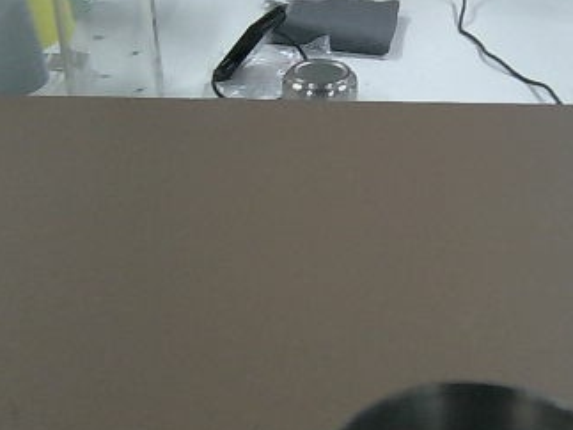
Taking pixel (242, 231) as the closer one, how much farther is pixel (430, 57)? Give it in inches.
Answer: 16 inches
Would pixel (366, 299) be farther from the viewpoint than pixel (545, 187)? (Y/N)
Answer: N
Give an estimate of the distance between pixel (114, 61) and pixel (430, 57). Give it in inches.
Answer: 14 inches
How far would I have to move to get from pixel (545, 187) to pixel (242, 231) in a straight line? Give it in inches.
Answer: 6 inches
How far into the scene is pixel (398, 212), counting from the camera? Give it in inches.
Answer: 15 inches
